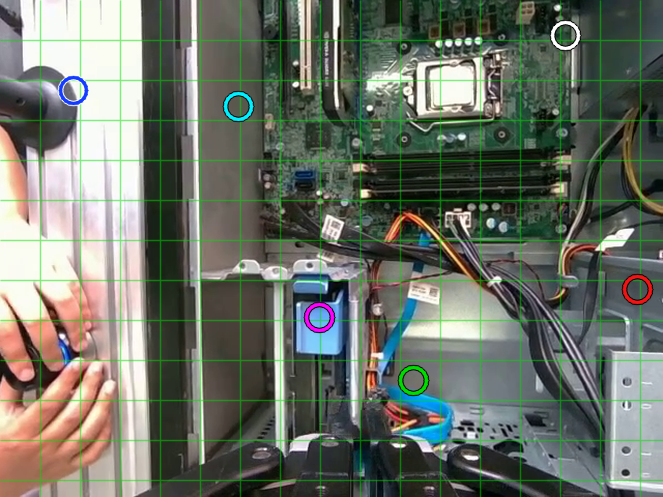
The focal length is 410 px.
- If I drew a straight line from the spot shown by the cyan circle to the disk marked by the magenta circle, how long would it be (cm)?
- Approximately 18.8 centimetres
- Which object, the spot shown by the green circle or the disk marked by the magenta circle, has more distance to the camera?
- The spot shown by the green circle
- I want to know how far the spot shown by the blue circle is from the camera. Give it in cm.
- Approximately 41.1 centimetres
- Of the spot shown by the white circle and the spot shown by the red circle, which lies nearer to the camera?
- The spot shown by the red circle
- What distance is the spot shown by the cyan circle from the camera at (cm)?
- Approximately 30.9 centimetres
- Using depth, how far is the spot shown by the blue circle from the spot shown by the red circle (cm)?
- Approximately 50.2 centimetres
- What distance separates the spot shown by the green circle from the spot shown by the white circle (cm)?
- Approximately 29.8 centimetres
